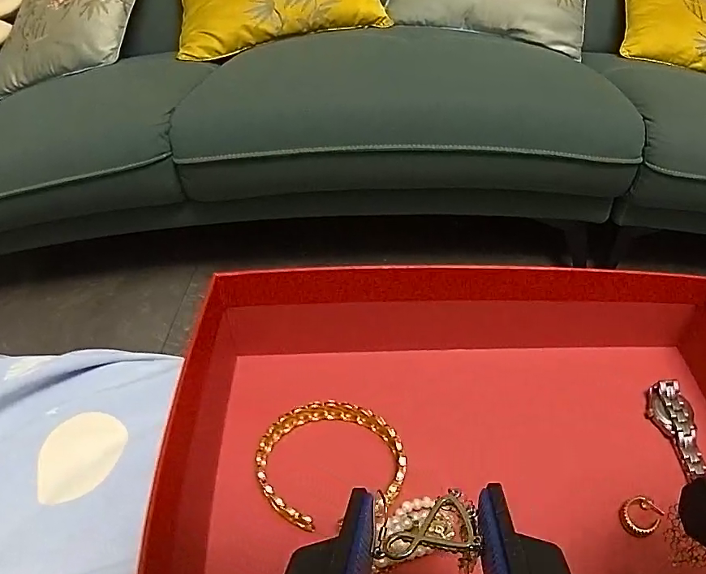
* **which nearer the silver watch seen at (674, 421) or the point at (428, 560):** The point at (428, 560).
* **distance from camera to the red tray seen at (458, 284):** 21.3 cm.
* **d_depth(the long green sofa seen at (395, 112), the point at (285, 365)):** 43.2 cm.
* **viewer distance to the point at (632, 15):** 89.4 cm.
